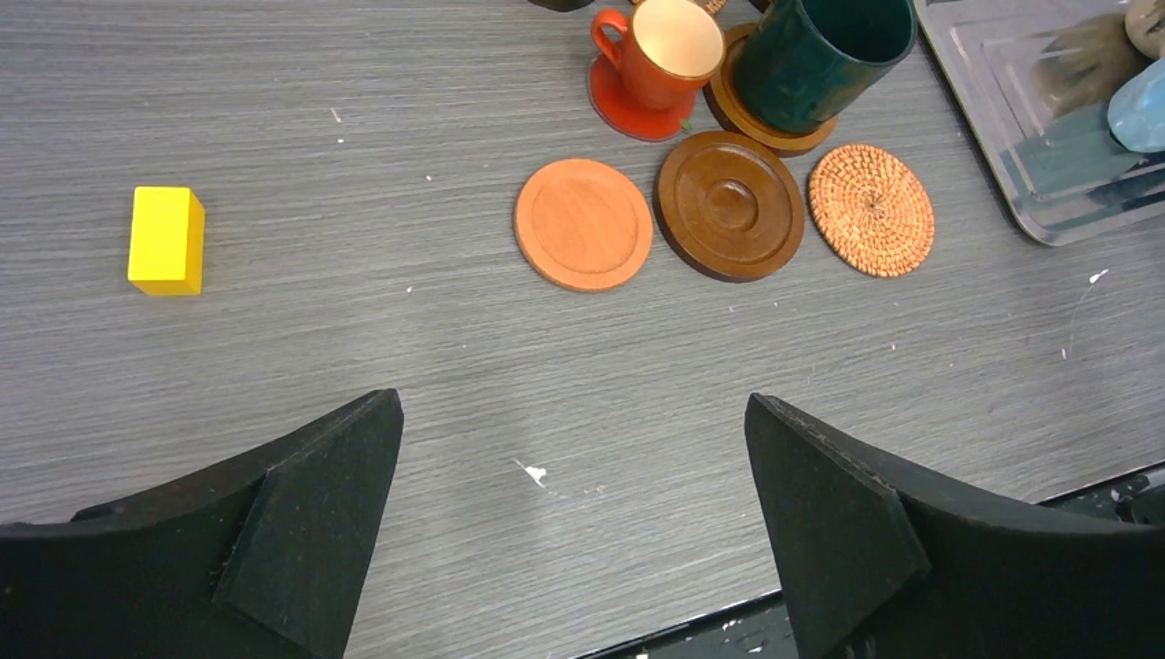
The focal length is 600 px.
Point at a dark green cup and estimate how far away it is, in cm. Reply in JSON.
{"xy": [835, 58], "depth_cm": 35.3}
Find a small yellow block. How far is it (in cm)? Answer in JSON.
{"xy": [168, 229], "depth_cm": 29.5}
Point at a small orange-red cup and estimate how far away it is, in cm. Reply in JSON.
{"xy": [665, 54], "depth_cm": 36.0}
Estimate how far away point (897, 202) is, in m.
0.45
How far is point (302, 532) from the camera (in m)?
0.10
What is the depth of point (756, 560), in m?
0.35
